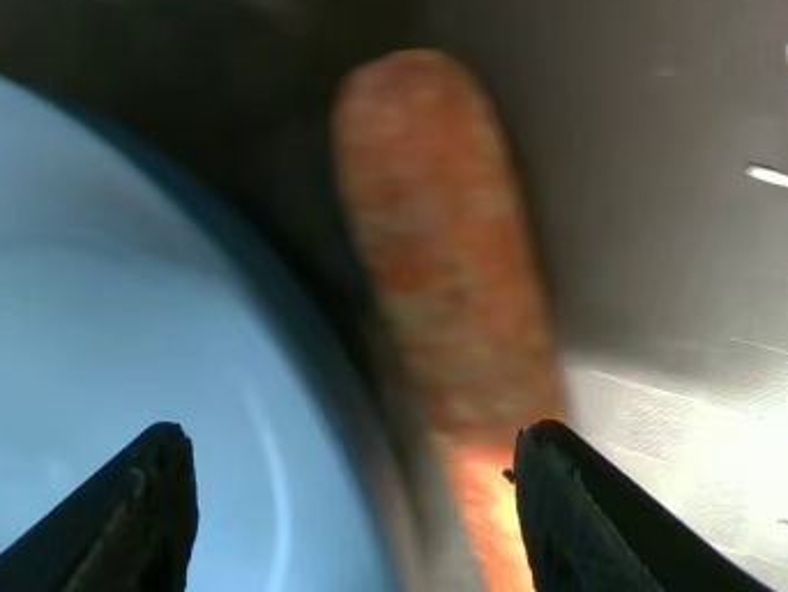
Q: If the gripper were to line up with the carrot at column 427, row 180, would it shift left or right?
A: right
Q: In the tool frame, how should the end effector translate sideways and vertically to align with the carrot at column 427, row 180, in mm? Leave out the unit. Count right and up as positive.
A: [12, 26]
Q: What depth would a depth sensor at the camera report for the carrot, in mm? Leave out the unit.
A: 111
